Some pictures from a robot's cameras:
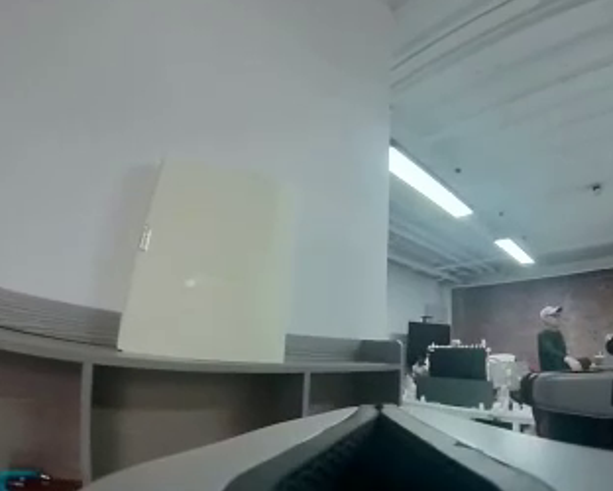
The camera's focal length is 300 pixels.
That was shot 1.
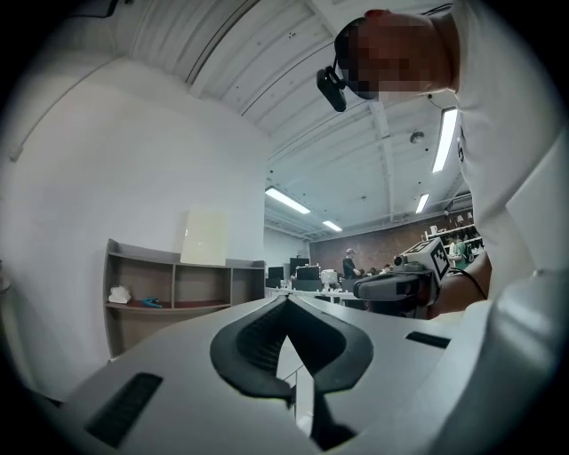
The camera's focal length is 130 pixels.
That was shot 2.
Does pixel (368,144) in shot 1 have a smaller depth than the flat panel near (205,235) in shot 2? no
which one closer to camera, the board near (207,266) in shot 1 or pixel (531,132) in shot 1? the board near (207,266) in shot 1
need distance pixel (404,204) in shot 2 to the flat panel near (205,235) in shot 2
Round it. roughly 200 inches
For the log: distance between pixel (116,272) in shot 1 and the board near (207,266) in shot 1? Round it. roughly 6 inches
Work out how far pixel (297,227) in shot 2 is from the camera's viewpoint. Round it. roughly 184 inches
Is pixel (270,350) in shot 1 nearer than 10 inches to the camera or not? no
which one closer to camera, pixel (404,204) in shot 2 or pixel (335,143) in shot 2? pixel (335,143) in shot 2
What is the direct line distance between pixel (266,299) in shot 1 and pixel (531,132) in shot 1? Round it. roughly 98 inches
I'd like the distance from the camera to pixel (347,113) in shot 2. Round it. roughly 50 inches
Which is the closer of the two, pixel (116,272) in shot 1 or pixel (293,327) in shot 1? pixel (116,272) in shot 1
